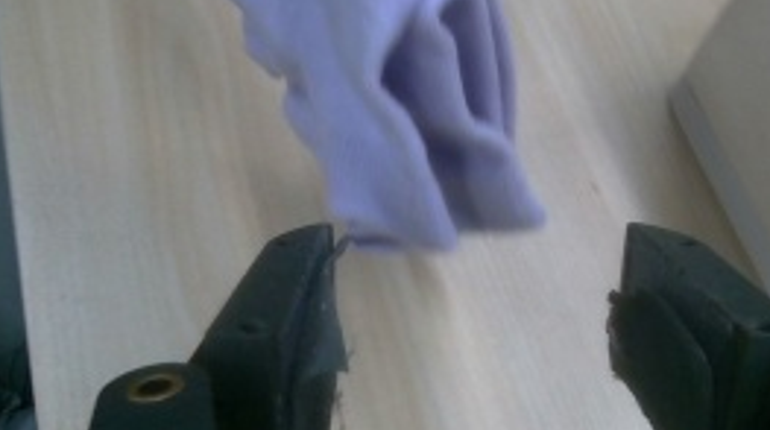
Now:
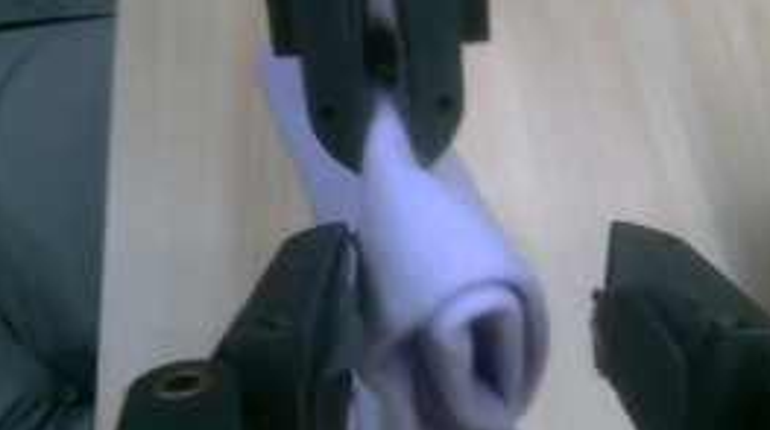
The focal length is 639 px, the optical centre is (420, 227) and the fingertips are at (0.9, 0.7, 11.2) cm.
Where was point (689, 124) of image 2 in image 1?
[561, 30]
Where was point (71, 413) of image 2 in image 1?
[16, 418]
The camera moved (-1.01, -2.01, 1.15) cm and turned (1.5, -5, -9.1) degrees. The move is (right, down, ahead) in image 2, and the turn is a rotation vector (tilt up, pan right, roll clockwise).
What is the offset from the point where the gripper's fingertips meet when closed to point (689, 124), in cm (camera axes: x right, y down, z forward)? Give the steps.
Match in image 1: (561, 30)
Lens distortion: small
Without the rotation = (561, 30) rotated by (-1.5, 5, 9.1) degrees = (648, 73)
Shift in y = 73 - 124 = -51 px
Pixels from centre = 73 - 227 = -154 px
Depth = (focal length * move down - pixels from centre * move ahead) / shift = (639 * (-2.01) - (-154) * 1.15) / (-51) = (-1284.39 - (-177.1)) / (-51) = -1107.29 / (-51) = 21.7 cm
Right of the camera = (x - centre x) * depth / focal length = (689 - 420) * 21.7 / 639 = 9.1 cm
Down from the camera = (y - centre y) * depth / focal length = (124 - 227) * 21.7 / 639 = -3.5 cm
From the fingertips = (right, down, depth) - fingertips = (9.1, -3.5, 21.7) - (0.9, 0.7, 11.2) = (8.2, -4.2, 10.5) cm
Is that point where the fingertips would close? no
